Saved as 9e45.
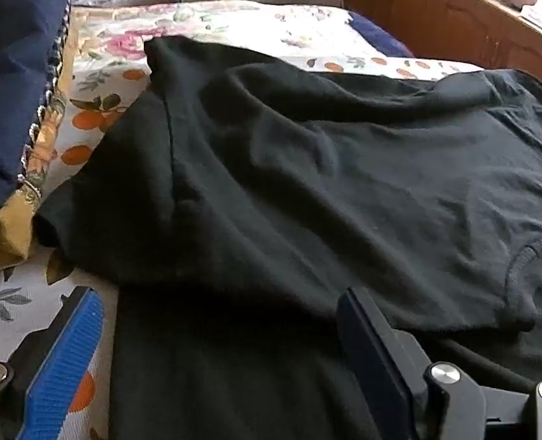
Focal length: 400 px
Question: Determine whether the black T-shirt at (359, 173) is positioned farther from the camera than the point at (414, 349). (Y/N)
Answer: Y

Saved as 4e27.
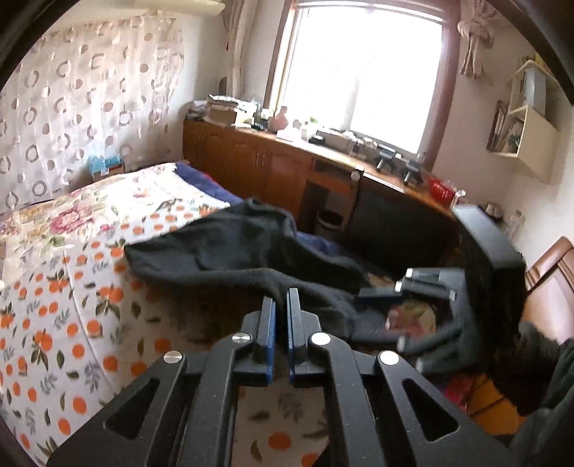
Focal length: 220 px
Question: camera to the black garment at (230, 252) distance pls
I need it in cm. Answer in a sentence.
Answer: The distance from the camera to the black garment at (230, 252) is 33.6 centimetres.

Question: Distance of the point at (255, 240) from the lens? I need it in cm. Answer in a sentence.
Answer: The distance from the camera to the point at (255, 240) is 35.0 centimetres.

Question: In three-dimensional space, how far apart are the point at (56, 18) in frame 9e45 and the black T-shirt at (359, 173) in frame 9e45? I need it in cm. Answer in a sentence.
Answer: The black T-shirt at (359, 173) in frame 9e45 lies at a distance from the point at (56, 18) in frame 9e45 of about 21.3 centimetres.

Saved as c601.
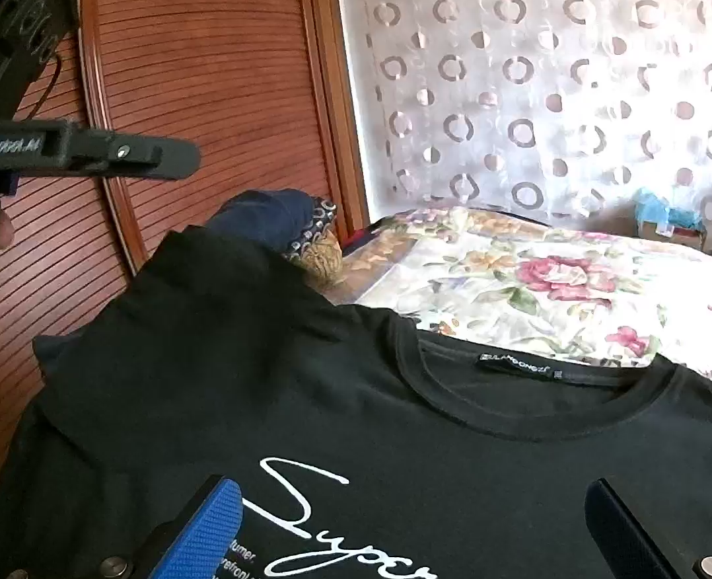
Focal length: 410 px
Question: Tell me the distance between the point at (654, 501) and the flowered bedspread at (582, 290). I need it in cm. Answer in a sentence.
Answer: Between the point at (654, 501) and the flowered bedspread at (582, 290), the distance is 76.8 centimetres.

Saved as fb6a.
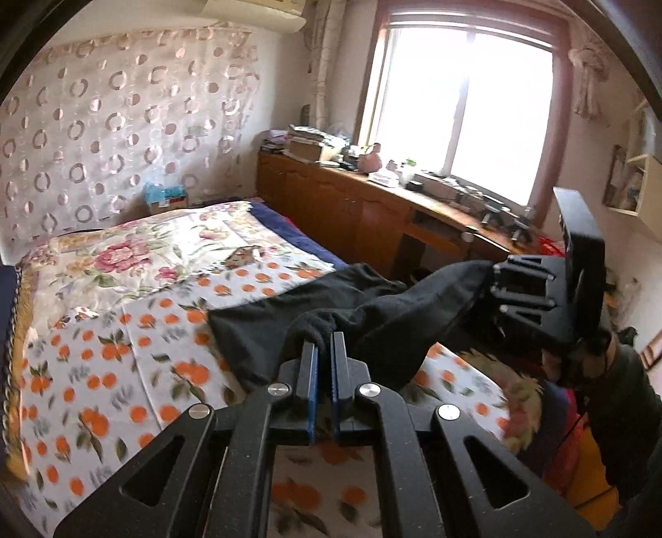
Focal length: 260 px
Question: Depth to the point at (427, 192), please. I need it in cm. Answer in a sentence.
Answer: The z-distance from the camera to the point at (427, 192) is 150.2 centimetres.

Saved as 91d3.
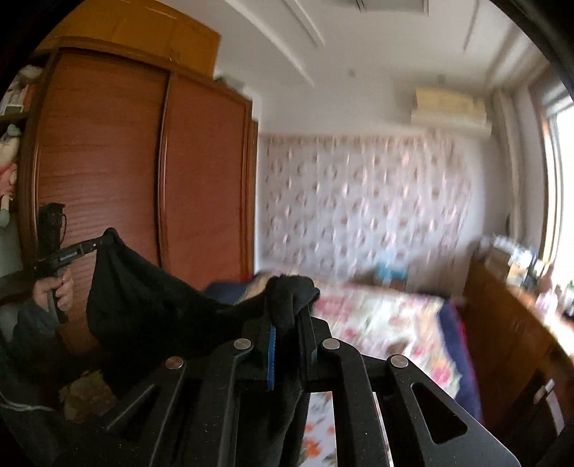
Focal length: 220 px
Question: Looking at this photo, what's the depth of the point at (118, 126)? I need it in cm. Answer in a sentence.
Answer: From the viewpoint of this photo, the point at (118, 126) is 67.5 centimetres away.

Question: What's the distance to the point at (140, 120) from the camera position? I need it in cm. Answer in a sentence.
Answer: The picture puts the point at (140, 120) at a depth of 76.6 centimetres.

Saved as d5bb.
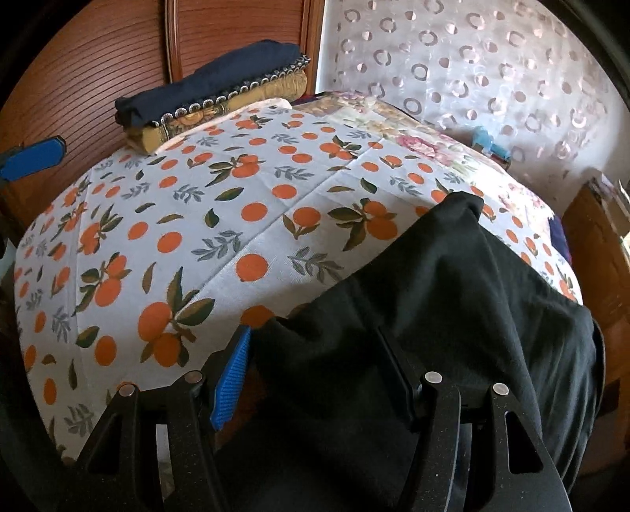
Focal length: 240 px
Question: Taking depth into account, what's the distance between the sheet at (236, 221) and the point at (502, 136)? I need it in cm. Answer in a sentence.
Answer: Taking depth into account, the sheet at (236, 221) and the point at (502, 136) are 198.9 centimetres apart.

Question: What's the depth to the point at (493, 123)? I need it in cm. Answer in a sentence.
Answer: The range from the camera to the point at (493, 123) is 117.2 centimetres.

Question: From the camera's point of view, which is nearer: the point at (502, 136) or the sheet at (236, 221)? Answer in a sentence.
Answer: In this photo, of the point at (502, 136) and the sheet at (236, 221), the one closer to the camera is the sheet at (236, 221).

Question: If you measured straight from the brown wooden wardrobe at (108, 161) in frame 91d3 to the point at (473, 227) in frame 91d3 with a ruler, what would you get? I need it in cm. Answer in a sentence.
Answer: From the brown wooden wardrobe at (108, 161) in frame 91d3 to the point at (473, 227) in frame 91d3 it is 285.1 centimetres.

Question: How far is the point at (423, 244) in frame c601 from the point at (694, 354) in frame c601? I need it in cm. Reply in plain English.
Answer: Straight-line distance, the point at (423, 244) in frame c601 to the point at (694, 354) in frame c601: 72.9 centimetres.

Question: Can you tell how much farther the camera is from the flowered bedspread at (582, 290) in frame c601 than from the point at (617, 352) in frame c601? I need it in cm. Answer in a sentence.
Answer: The front-to-back separation from the point at (617, 352) in frame c601 back to the flowered bedspread at (582, 290) in frame c601 is 20.5 centimetres.

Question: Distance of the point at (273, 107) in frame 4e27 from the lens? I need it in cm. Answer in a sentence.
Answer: The estimated depth of the point at (273, 107) in frame 4e27 from the camera is 175.0 centimetres.

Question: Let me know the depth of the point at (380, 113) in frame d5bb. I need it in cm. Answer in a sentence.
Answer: The point at (380, 113) in frame d5bb appears at a camera distance of 100.4 centimetres.

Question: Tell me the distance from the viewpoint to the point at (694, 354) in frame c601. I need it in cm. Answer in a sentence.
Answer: The z-distance from the camera to the point at (694, 354) in frame c601 is 55.8 centimetres.

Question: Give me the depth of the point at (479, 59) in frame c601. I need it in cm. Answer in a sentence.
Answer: The point at (479, 59) in frame c601 appears at a camera distance of 161.6 centimetres.

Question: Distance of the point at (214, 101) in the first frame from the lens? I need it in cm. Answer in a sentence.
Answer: The camera is separated from the point at (214, 101) in the first frame by 25.2 centimetres.

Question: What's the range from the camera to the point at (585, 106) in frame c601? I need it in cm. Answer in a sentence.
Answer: Relative to the camera, the point at (585, 106) in frame c601 sits at a depth of 144.8 centimetres.

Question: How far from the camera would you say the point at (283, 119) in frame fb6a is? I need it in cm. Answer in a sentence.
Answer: The depth of the point at (283, 119) in frame fb6a is 197.0 centimetres.

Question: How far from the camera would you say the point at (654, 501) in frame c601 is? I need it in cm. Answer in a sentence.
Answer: The distance between the lens and the point at (654, 501) in frame c601 is 14.6 centimetres.

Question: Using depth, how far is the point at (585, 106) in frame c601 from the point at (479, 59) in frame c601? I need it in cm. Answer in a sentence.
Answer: The point at (479, 59) in frame c601 lies at a distance from the point at (585, 106) in frame c601 of about 51.4 centimetres.

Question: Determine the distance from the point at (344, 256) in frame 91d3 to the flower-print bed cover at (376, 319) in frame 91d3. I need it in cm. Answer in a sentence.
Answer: The direct distance between the point at (344, 256) in frame 91d3 and the flower-print bed cover at (376, 319) in frame 91d3 works out to 112.7 centimetres.

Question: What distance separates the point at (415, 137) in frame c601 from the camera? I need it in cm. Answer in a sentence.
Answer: From the lens, the point at (415, 137) in frame c601 is about 197.2 centimetres away.

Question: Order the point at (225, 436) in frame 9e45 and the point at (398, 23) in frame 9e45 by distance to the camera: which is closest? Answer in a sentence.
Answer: For the point at (225, 436) in frame 9e45 versus the point at (398, 23) in frame 9e45, closer to the camera is the point at (225, 436) in frame 9e45.

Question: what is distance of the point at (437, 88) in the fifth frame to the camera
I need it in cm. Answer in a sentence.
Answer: The picture puts the point at (437, 88) in the fifth frame at a depth of 148.8 centimetres.

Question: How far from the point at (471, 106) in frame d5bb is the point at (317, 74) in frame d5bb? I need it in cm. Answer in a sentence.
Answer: The point at (317, 74) in frame d5bb and the point at (471, 106) in frame d5bb are 129.5 centimetres apart.

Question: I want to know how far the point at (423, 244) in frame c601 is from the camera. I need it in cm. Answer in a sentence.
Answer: The camera is separated from the point at (423, 244) in frame c601 by 110.1 centimetres.

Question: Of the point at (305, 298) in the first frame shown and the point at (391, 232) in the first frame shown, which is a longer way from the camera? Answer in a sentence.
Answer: Of the point at (305, 298) in the first frame shown and the point at (391, 232) in the first frame shown, the more remote from the camera is the point at (391, 232) in the first frame shown.

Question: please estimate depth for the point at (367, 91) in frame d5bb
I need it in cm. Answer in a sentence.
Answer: The point at (367, 91) in frame d5bb lies at roughly 155.3 centimetres from the camera.

